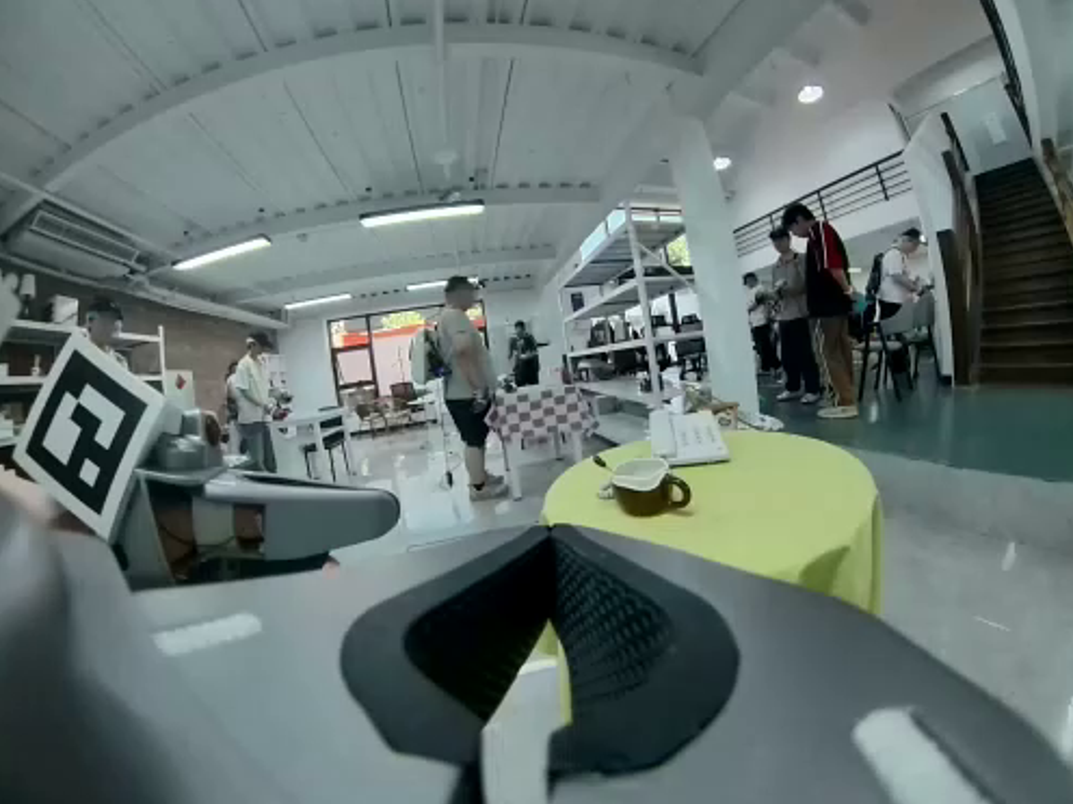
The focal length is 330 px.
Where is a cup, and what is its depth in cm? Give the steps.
Pixel: (645, 489)
Edge pixels: (616, 493), (677, 479)
Span in the image = sqrt((677 - 616)^2 + (493 - 479)^2) = 63 px
Real span: about 9.6 cm
Distance = focal length * real span / span in the image = 330 * 9.6 / 63 = 50.3 cm
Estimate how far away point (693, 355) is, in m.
4.767
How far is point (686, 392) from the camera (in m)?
2.194
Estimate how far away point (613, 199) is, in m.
3.170
